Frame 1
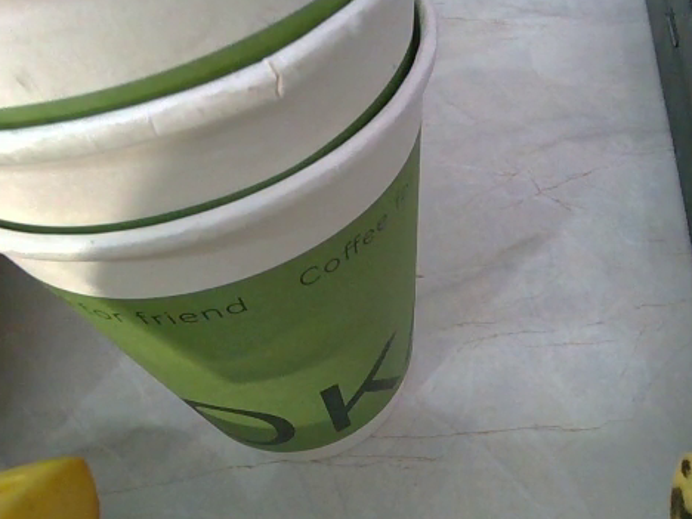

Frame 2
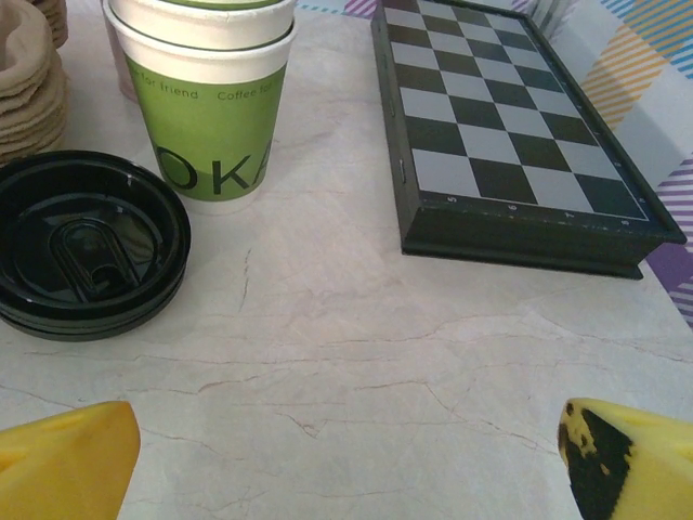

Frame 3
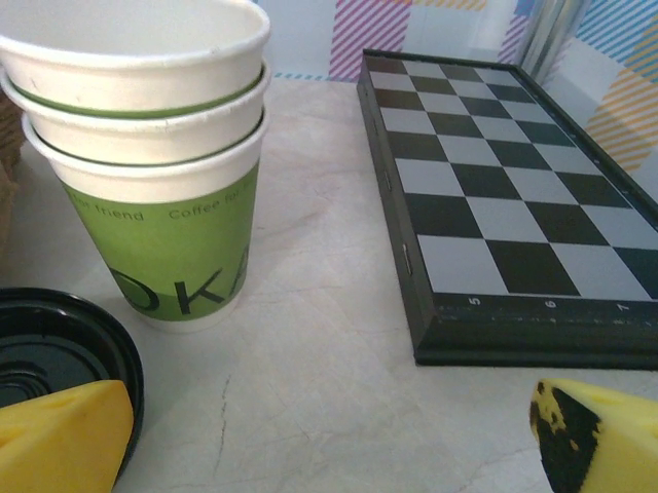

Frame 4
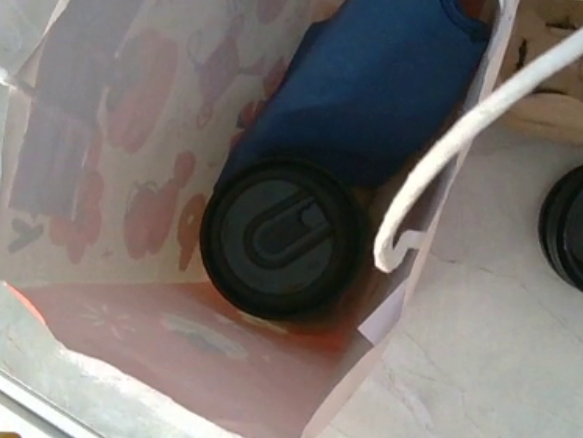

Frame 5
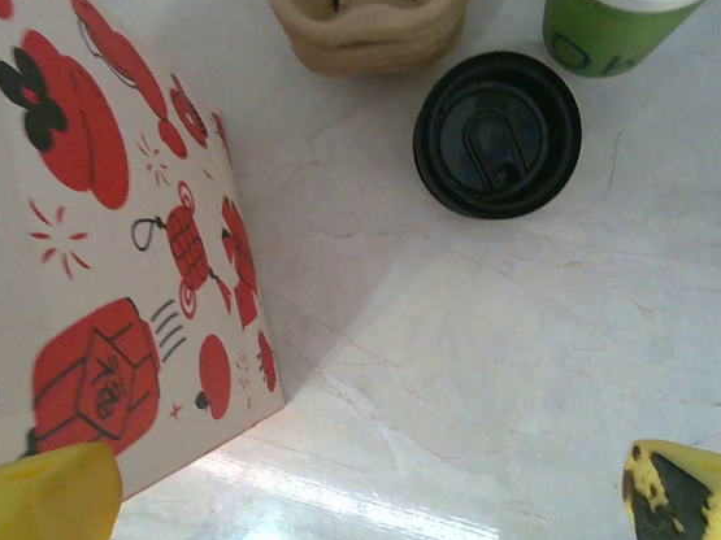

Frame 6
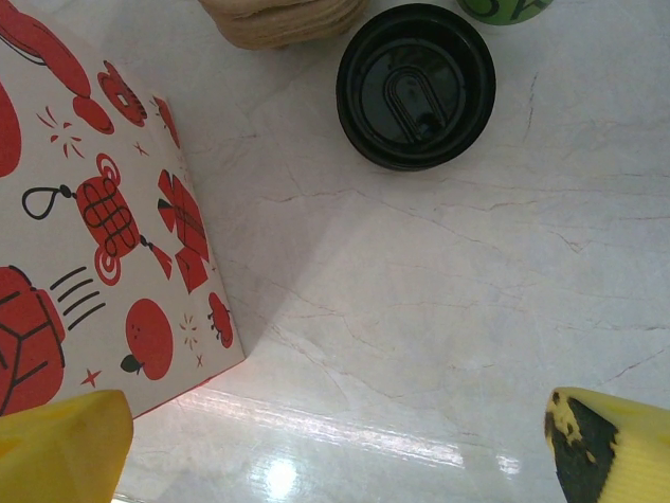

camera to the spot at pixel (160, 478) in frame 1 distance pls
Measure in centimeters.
16.9
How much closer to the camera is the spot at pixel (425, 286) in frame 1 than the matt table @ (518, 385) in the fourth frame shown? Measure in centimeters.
21.3
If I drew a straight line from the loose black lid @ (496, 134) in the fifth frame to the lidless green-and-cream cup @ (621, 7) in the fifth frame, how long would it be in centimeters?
9.0
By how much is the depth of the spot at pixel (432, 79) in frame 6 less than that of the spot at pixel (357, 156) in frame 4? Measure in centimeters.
7.8
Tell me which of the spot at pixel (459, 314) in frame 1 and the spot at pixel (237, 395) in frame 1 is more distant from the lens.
spot at pixel (459, 314) in frame 1
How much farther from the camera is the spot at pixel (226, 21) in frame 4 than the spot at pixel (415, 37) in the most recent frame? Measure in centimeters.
5.6
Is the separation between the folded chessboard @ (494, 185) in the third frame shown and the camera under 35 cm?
Yes.
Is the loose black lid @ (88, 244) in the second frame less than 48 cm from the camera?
Yes.
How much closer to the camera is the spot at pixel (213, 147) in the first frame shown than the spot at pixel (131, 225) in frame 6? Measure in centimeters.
13.3
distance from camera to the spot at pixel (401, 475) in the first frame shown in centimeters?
15.8
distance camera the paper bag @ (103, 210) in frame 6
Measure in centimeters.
18.0
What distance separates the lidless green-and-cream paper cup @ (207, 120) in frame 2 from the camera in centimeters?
20.7
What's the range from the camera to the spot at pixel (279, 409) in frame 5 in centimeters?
33.1
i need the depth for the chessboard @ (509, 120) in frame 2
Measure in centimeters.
33.2
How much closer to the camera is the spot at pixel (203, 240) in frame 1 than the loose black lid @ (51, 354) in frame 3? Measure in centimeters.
9.2
